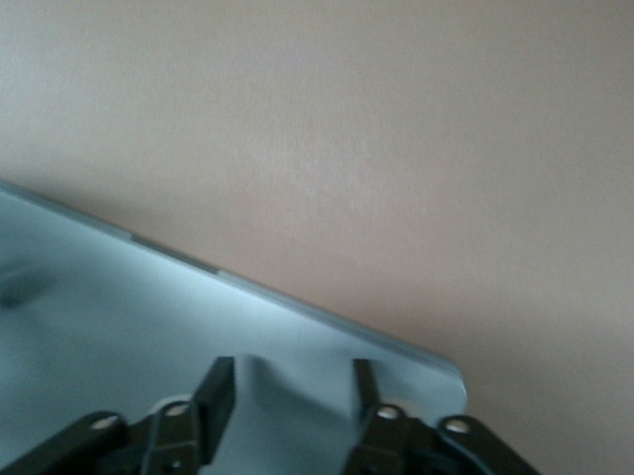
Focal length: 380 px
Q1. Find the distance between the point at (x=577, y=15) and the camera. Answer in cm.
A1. Somewhere near 17 cm.

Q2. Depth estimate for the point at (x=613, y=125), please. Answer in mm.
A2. About 169 mm from the camera.

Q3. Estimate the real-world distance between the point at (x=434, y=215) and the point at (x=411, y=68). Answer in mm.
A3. 72 mm or so.

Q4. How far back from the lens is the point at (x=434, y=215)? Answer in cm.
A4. 18 cm.

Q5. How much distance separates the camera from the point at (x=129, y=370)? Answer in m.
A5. That's 0.20 m.

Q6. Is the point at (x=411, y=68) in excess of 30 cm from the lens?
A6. No

